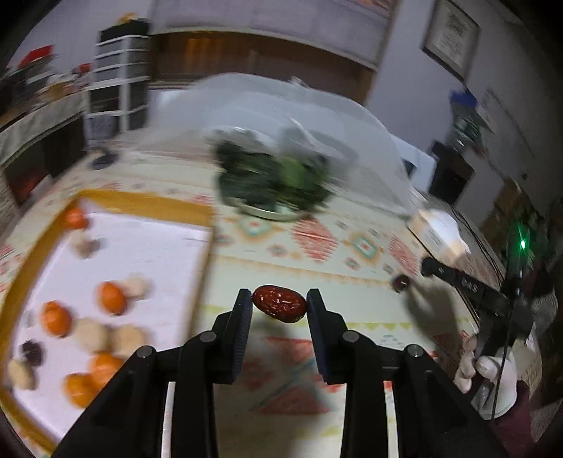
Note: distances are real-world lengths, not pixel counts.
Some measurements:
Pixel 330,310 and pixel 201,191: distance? The straight-line distance between pixel 330,310 and pixel 201,191 is 27.2 centimetres.
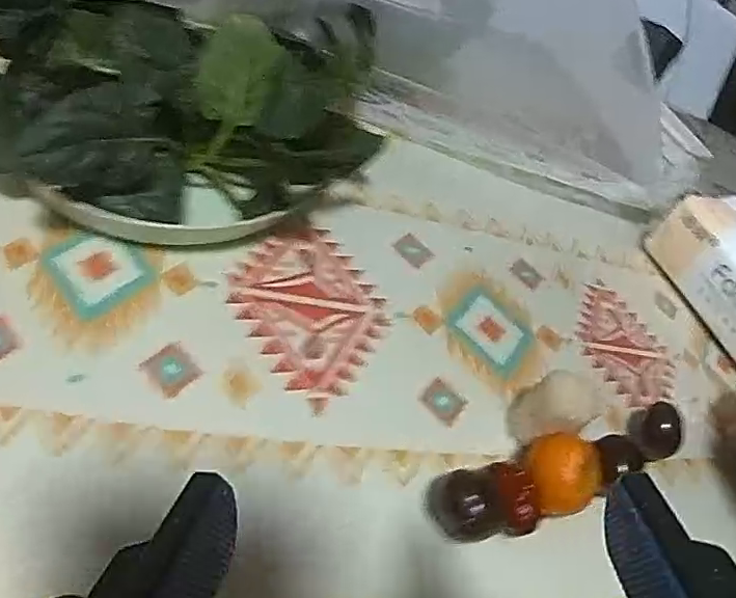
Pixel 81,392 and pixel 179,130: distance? The straight-line distance between pixel 81,392 and pixel 179,130 is 11.2 centimetres.
